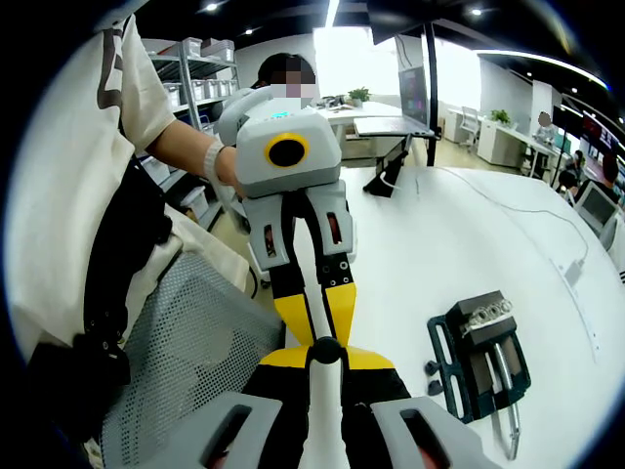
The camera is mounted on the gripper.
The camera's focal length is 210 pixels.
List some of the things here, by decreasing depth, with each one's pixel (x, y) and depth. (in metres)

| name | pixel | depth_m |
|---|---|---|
| green potted plant | [357, 96] | 2.738 |
| white office chair | [471, 123] | 2.727 |
| white storage bin | [223, 85] | 2.002 |
| white storage bin | [211, 86] | 1.710 |
| white storage bin | [195, 200] | 1.663 |
| white storage bin | [158, 171] | 1.073 |
| laptop | [414, 119] | 0.679 |
| computer monitor | [412, 81] | 0.557 |

